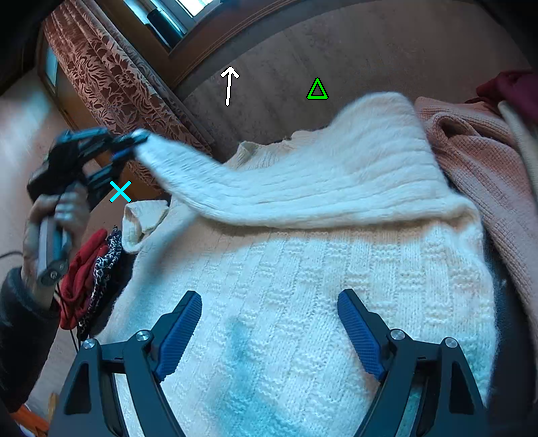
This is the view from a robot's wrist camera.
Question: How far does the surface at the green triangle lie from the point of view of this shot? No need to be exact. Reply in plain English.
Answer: Estimated at 431 mm.

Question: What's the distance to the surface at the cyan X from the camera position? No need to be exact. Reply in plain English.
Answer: I'd estimate 1349 mm.

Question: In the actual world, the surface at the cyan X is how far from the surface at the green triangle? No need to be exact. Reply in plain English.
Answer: roughly 1620 mm

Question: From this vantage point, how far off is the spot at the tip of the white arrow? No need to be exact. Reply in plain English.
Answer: Looks like 465 mm.

